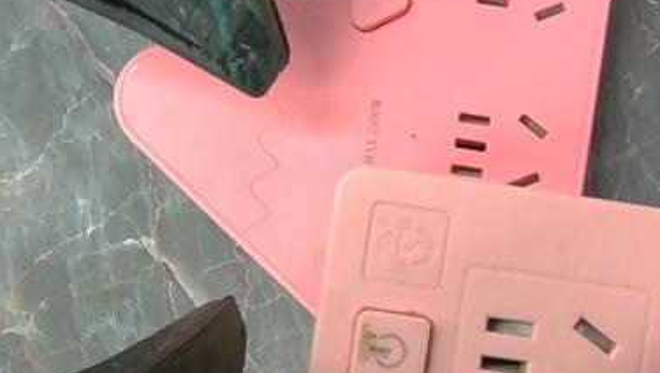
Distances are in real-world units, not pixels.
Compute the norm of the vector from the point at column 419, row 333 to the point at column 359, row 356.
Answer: That's roughly 1.0 centimetres.
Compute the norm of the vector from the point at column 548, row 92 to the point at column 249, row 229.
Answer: That's roughly 7.9 centimetres.
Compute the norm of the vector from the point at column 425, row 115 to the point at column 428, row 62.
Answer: That's roughly 1.3 centimetres.
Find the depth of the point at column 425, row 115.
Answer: 18.2 centimetres from the camera.
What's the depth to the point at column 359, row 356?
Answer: Approximately 12.2 centimetres.
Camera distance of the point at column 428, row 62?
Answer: Roughly 18.3 centimetres from the viewpoint.
